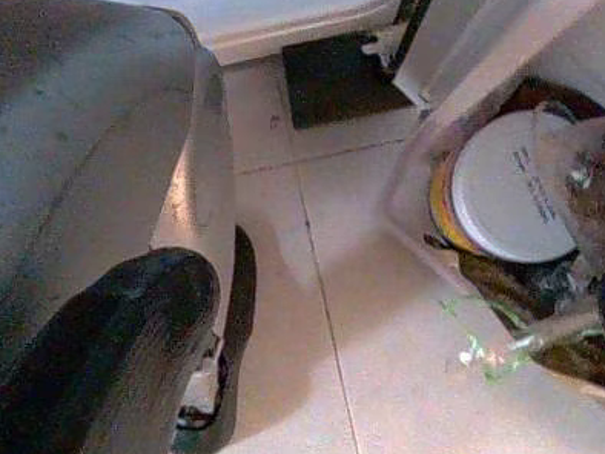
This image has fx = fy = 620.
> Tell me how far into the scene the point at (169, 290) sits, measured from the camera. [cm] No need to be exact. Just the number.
9
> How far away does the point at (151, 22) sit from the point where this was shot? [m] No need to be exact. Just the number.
0.18
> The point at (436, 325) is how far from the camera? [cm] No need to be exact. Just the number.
54
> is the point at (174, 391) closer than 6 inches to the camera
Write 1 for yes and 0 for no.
1
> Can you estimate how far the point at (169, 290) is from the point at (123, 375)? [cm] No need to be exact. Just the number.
2
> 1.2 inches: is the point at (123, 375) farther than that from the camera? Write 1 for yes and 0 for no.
1
